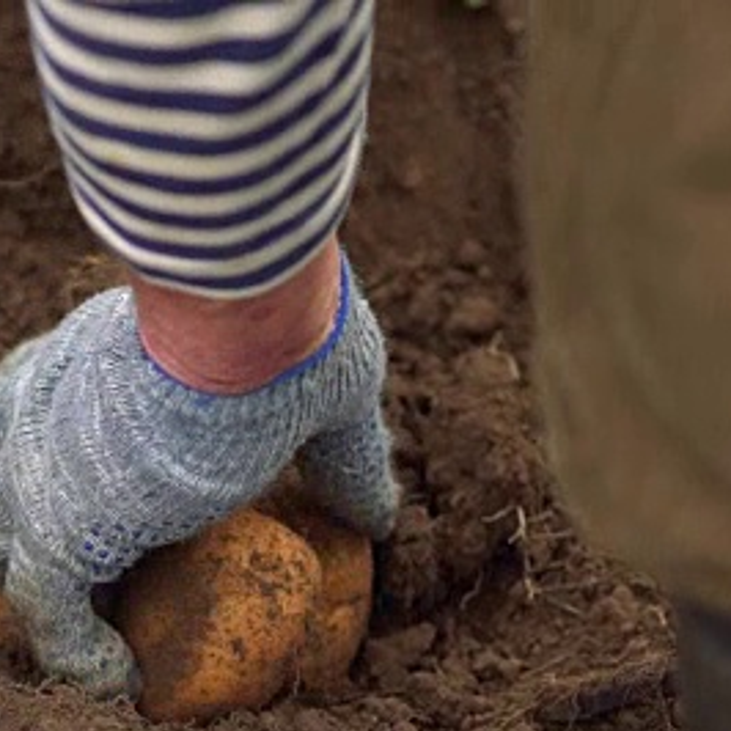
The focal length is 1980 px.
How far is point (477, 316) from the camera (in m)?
2.65
